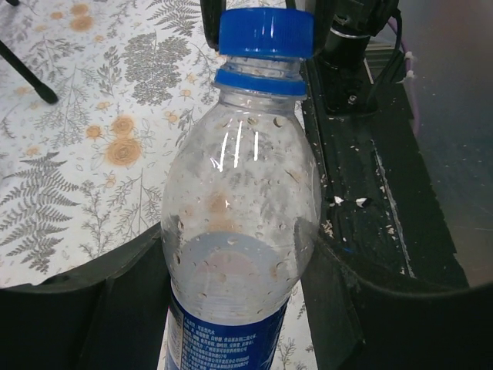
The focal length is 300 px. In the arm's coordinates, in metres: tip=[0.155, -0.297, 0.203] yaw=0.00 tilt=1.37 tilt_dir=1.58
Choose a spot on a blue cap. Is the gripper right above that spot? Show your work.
Blue cap: pixel (257, 32)
Spot straight below the gripper: (237, 224)
Error right in the image: about 0.009 m
Error up in the image: about 0.021 m
Image right, in the arm's axes = (cos(yaw), sin(yaw)) = (cos(0.00), sin(0.00)) = (1.000, 0.000)
Image up, in the arm's axes = (-sin(yaw), cos(yaw)) = (0.000, 1.000)
Move = error right * image right + error up * image up = 0.009 * (1.000, 0.000) + 0.021 * (0.000, 1.000) = (0.009, 0.021) m
Goal = tip + move = (0.155, -0.297) + (0.009, 0.021) = (0.164, -0.276) m
Distance to move = sqrt(0.009^2 + 0.021^2) = 0.023 m
Lined up (within 0.02 m)? 0.023 >= 0.02, so no
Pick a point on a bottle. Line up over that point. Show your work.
Bottle: pixel (242, 202)
Spot straight below the gripper: (237, 224)
Error right in the image: about 0.004 m
Error up in the image: about -0.016 m (measured parallel to the ground, though from here the point appears above the landing spot)
Image right, in the arm's axes = (cos(yaw), sin(yaw)) = (cos(0.00), sin(0.00)) = (1.000, 0.000)
Image up, in the arm's axes = (-sin(yaw), cos(yaw)) = (0.000, 1.000)
Move = error right * image right + error up * image up = 0.004 * (1.000, 0.000) + (-0.016) * (0.000, 1.000) = (0.004, -0.016) m
Goal = tip + move = (0.155, -0.297) + (0.004, -0.016) = (0.159, -0.313) m
Distance to move = sqrt(0.004^2 + (-0.016)^2) = 0.016 m
Already lined up (within 0.02 m)? 0.016 < 0.02, so yes
